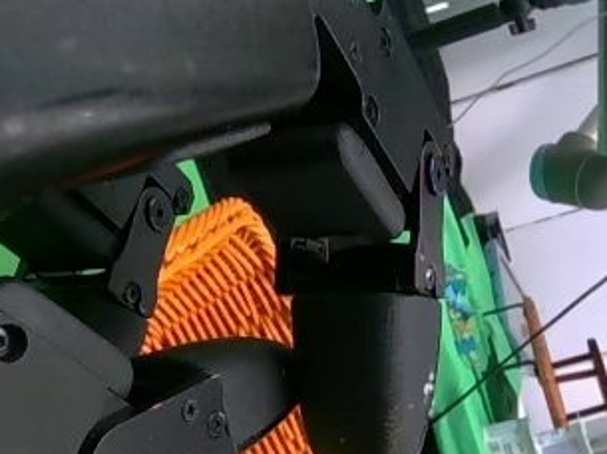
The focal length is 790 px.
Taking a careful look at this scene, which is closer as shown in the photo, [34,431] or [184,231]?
[34,431]

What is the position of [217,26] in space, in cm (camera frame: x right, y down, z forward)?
(-0.9, -2.0, 8.4)

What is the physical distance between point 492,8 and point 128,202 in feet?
2.34

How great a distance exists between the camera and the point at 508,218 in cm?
189.9

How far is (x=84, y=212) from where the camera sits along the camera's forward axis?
0.409 feet

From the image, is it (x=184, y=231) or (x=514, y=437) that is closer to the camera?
(x=184, y=231)

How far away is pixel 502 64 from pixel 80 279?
1761mm

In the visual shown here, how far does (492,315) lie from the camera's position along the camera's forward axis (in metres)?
1.24

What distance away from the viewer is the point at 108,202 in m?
0.13

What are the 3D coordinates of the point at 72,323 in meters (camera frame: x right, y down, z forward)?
(-0.028, 0.012, 0.097)

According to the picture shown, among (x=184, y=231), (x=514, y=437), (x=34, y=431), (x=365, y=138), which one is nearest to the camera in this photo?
(x=34, y=431)

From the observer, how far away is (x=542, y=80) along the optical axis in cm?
177.8

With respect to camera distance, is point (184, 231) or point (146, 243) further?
point (184, 231)

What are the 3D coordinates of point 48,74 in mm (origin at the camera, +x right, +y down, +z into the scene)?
(-21, -12, 66)

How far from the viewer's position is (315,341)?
0.481ft

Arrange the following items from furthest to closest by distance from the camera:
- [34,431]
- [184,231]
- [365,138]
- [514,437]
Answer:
[514,437], [184,231], [365,138], [34,431]

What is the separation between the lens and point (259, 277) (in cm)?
42.2

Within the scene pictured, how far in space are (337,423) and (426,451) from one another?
2.599 ft

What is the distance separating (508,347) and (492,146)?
685 mm

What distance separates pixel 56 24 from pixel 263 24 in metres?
0.03

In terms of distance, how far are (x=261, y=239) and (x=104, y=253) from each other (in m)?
0.29

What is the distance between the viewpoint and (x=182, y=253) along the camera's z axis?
29.6cm

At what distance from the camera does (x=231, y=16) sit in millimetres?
86
